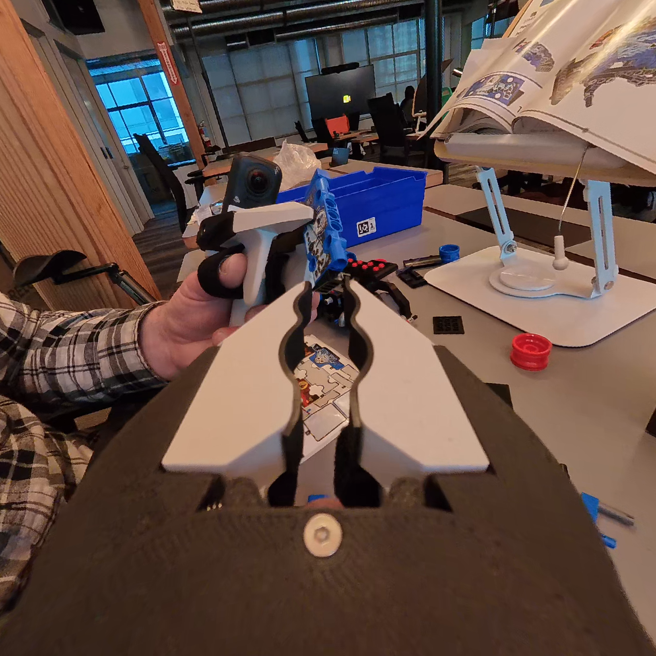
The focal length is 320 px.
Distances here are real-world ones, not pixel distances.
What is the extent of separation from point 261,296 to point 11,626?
0.678 ft

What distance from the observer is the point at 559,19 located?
27.5 cm

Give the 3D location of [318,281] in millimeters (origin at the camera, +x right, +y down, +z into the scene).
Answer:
(-5, -23, 153)

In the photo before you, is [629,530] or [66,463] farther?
[66,463]

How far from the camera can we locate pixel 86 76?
4.521m

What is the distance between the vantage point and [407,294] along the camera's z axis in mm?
441

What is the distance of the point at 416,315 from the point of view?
1.250 ft

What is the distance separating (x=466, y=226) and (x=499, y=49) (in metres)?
0.288

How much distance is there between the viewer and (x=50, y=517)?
0.753ft

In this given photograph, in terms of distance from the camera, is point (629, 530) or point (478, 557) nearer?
point (478, 557)

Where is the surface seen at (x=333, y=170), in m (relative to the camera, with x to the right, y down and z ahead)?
(0.025, -0.678, 1.338)

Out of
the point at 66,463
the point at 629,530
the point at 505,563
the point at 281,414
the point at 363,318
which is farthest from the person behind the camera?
the point at 66,463

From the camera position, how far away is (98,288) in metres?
0.699

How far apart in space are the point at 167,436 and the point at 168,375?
0.839 ft

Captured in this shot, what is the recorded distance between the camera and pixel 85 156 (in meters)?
0.686

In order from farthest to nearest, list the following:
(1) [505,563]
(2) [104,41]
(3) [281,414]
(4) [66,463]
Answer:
1. (2) [104,41]
2. (4) [66,463]
3. (3) [281,414]
4. (1) [505,563]

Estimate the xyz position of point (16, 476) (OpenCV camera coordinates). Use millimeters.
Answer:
(-220, 104, 231)

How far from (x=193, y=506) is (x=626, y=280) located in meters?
0.492

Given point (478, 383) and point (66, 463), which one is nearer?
point (478, 383)

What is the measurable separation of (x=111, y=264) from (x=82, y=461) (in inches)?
18.79

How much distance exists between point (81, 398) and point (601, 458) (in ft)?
1.458

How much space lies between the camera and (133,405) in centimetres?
31.8

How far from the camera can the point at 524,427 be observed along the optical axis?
0.237ft
